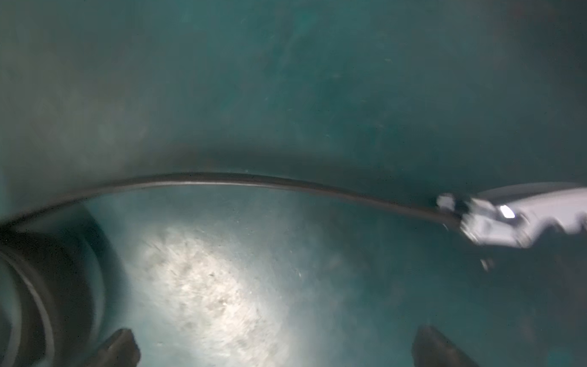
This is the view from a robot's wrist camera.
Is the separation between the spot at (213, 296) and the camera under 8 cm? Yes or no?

no

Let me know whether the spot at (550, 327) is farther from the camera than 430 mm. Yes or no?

no

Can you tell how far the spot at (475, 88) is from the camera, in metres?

The spot at (475, 88) sits about 0.190 m away.

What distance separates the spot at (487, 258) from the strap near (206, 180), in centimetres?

My estimate is 18.3 cm.

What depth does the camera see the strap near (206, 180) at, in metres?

0.202 m, roughly.

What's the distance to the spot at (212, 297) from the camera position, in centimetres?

Maybe 19.7 cm.

